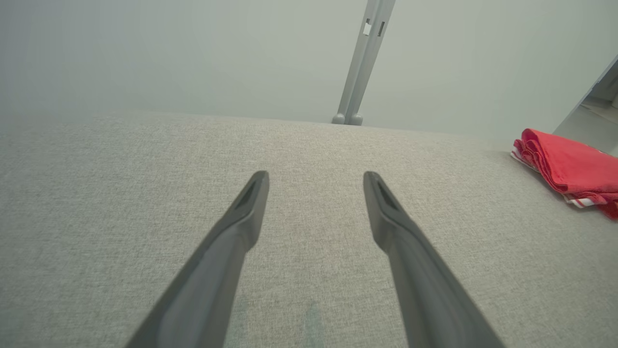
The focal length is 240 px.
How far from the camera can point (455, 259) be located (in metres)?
0.211

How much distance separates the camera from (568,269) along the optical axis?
8.92 inches

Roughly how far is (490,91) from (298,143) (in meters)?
0.820

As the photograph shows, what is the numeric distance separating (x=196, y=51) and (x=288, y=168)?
18.32 inches

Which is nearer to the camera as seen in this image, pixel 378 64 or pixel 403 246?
pixel 403 246

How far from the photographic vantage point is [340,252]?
19.6 centimetres

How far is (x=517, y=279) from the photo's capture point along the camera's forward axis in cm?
20.6

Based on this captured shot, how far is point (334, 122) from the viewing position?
0.741 m

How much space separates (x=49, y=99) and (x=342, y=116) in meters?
0.771

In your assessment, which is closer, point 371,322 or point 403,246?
point 403,246

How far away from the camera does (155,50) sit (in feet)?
1.745

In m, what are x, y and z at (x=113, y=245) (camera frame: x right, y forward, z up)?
(-0.143, 0.168, -0.058)

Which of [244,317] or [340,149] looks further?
[340,149]

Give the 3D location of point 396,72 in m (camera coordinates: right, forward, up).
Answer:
(0.256, 0.685, 0.274)

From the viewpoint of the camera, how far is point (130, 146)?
0.846ft

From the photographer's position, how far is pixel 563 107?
89.7 centimetres

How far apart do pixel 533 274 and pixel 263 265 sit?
25.3 cm
